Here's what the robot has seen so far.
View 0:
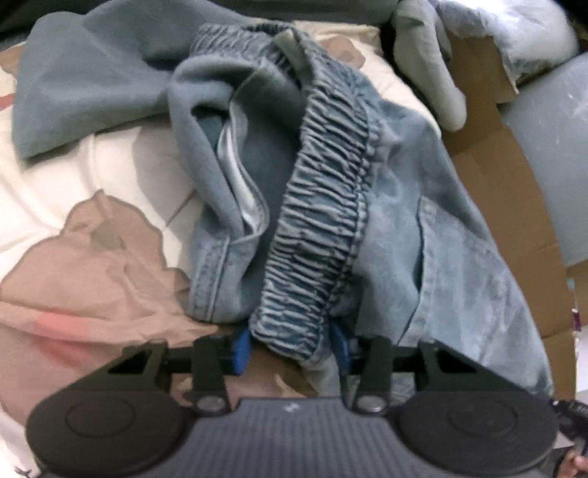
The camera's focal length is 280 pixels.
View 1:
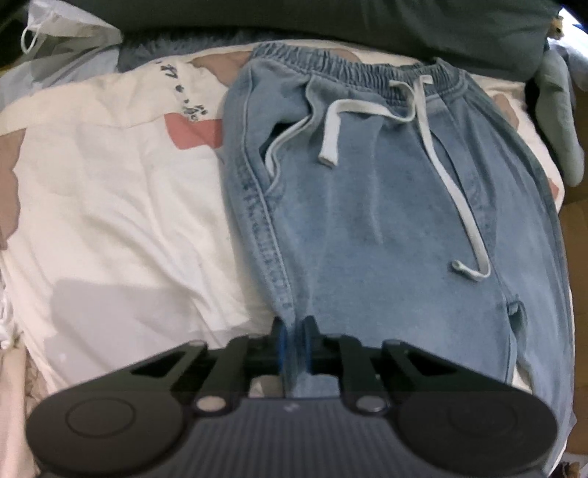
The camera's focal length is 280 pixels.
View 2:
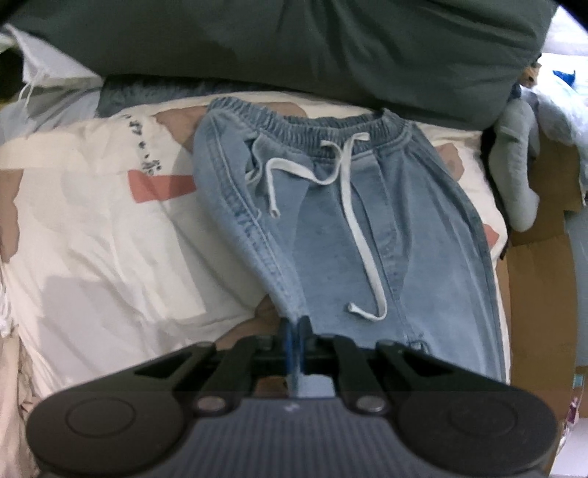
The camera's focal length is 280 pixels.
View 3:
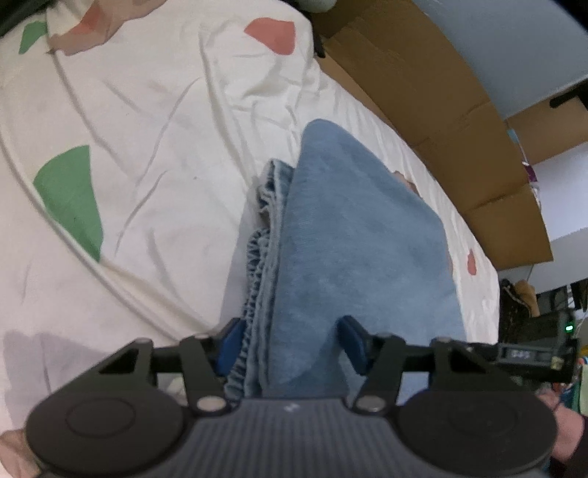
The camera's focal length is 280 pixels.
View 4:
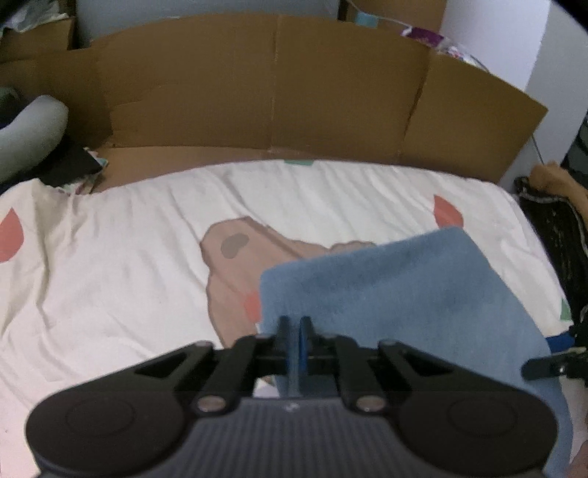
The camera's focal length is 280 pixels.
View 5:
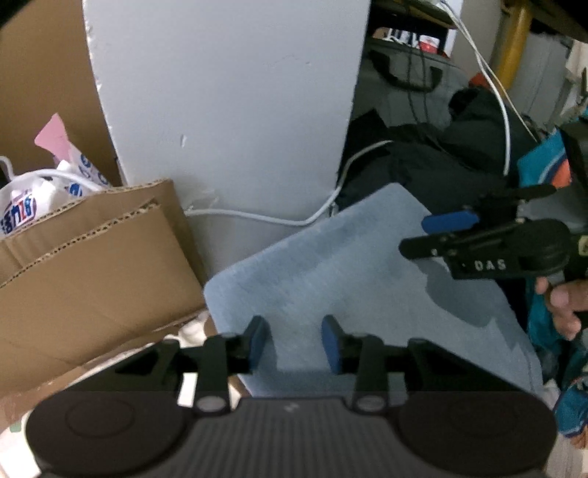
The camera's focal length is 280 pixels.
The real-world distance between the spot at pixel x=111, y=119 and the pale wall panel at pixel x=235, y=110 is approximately ten centimetres.
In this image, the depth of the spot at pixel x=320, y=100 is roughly twenty-five centimetres.
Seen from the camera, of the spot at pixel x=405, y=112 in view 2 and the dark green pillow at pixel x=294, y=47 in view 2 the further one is the spot at pixel x=405, y=112 in view 2.
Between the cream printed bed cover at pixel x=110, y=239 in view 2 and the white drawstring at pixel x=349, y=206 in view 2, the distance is twenty-five centimetres.
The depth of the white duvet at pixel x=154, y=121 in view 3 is seventeen centimetres.
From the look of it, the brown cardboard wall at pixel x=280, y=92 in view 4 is thirty-two centimetres from the camera.
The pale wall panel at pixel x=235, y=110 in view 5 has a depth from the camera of twenty centimetres.
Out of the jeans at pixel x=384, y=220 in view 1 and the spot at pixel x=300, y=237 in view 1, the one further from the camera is the jeans at pixel x=384, y=220 in view 1.
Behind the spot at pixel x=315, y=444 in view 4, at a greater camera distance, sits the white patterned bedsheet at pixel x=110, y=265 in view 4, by nineteen centimetres.
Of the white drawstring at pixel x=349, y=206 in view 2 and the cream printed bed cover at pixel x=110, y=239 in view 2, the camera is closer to the cream printed bed cover.
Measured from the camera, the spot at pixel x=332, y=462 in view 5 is four centimetres away.
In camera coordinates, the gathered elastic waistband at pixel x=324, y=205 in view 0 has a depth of twelve centimetres.
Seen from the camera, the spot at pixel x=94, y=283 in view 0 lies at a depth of thirteen centimetres.
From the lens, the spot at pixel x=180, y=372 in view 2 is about seven centimetres away.
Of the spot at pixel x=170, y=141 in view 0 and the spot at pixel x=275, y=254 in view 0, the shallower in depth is the spot at pixel x=275, y=254 in view 0.
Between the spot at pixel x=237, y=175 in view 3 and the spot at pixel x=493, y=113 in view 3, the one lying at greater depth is the spot at pixel x=493, y=113 in view 3.
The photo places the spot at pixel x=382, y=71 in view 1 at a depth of twenty-two centimetres.
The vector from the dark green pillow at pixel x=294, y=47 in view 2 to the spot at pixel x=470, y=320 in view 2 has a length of forty-nine centimetres.
